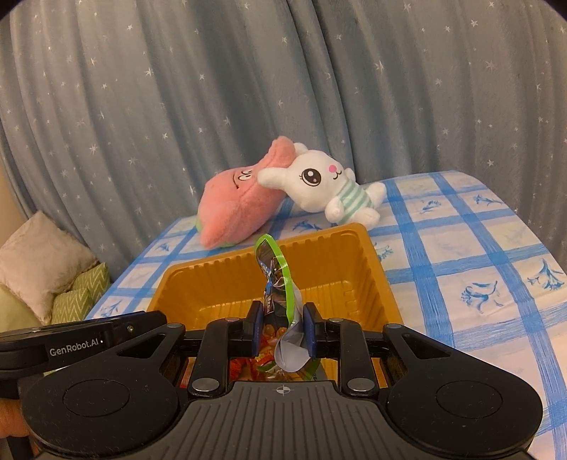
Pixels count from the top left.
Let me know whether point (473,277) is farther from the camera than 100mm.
yes
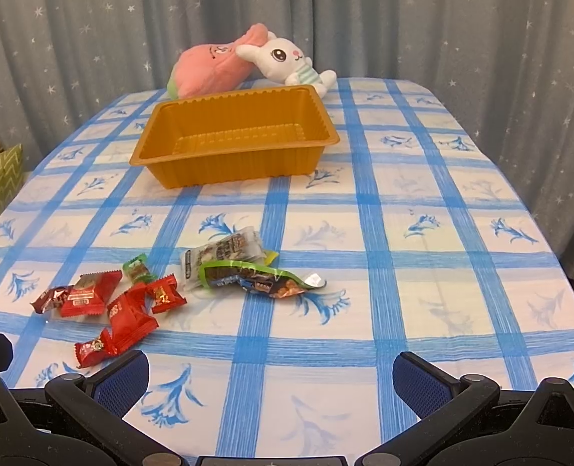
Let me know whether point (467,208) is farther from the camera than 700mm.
no
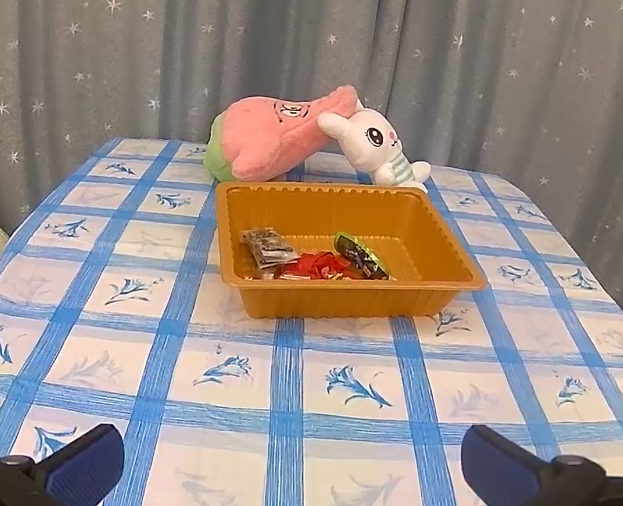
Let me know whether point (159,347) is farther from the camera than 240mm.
yes
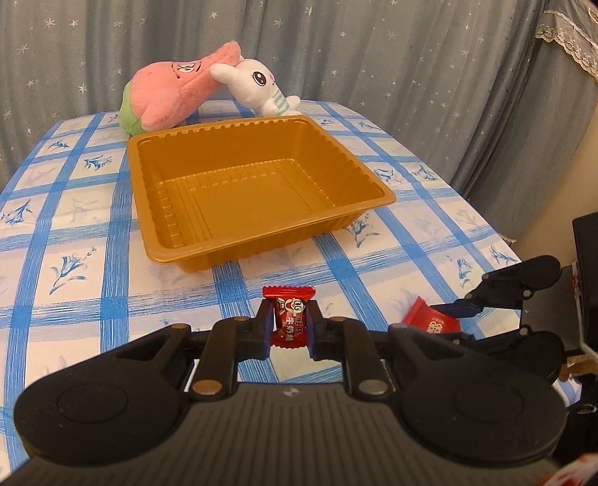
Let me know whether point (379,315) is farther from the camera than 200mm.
yes
